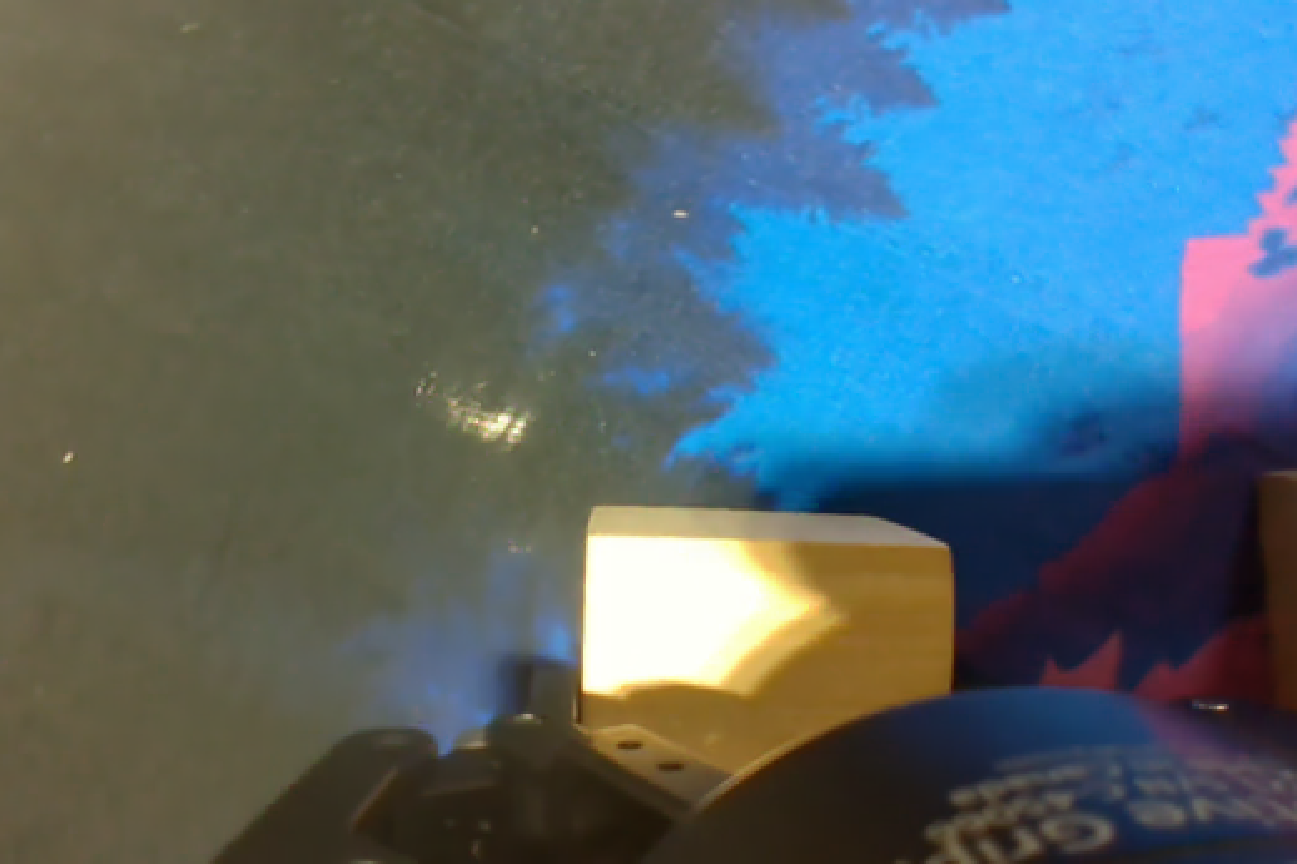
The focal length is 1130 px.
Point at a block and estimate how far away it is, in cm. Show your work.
Pixel: (769, 617)
Edge pixels: (585, 634), (953, 650)
Size in the image = √((953 − 585)² + (650 − 634)²) = 368 px
Real size ≈ 5.8 cm
Depth = focal length × real size ÷ size in the image = 1130 × 5.8 ÷ 368 = 17.8 cm
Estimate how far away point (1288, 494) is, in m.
0.228
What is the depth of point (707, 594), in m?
0.182
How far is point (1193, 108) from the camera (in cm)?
24.0
